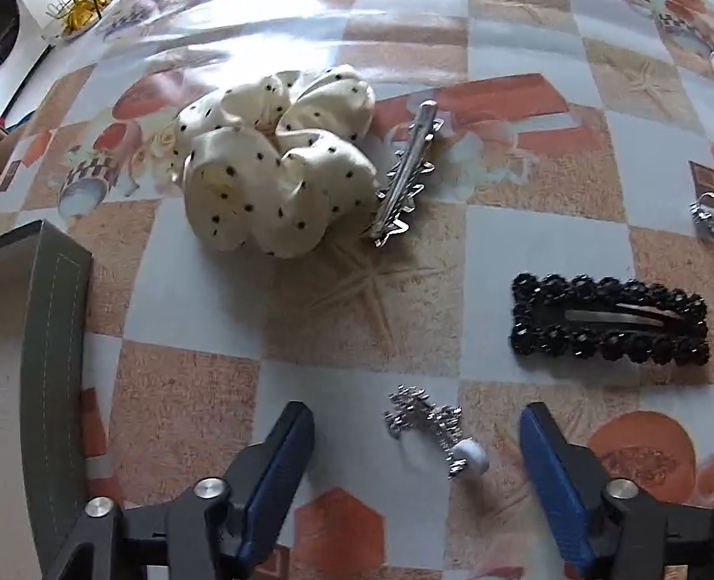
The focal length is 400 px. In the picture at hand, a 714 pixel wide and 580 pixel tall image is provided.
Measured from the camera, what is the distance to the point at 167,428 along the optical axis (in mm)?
132

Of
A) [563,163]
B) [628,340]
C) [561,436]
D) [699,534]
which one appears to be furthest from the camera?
[563,163]

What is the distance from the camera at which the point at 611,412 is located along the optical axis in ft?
0.36

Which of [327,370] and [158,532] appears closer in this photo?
[158,532]

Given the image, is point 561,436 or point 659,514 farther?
point 561,436

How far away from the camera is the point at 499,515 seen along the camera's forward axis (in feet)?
0.35

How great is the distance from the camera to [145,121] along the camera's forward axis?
188 millimetres

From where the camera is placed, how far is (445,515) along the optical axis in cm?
11.0

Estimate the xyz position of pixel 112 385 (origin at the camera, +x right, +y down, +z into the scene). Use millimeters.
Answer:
(-102, 37, 141)

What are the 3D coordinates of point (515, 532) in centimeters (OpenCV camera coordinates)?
(4.8, 7.7, 10.4)

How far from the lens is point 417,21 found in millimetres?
184

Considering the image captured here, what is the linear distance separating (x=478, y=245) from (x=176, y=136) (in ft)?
0.39

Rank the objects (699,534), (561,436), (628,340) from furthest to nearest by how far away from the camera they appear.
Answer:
(628,340), (561,436), (699,534)

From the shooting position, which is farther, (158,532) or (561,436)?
(561,436)

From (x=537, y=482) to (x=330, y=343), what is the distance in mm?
78

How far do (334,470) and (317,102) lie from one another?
0.13 meters

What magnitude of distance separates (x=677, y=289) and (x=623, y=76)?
12.7cm

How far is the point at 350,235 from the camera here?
14.5 centimetres

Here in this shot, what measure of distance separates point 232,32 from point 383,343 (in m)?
0.21

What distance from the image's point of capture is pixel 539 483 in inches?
3.47

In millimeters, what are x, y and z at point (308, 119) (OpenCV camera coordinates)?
(-19, -62, 139)

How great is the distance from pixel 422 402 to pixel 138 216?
0.485 feet

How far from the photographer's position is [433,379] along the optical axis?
124 mm
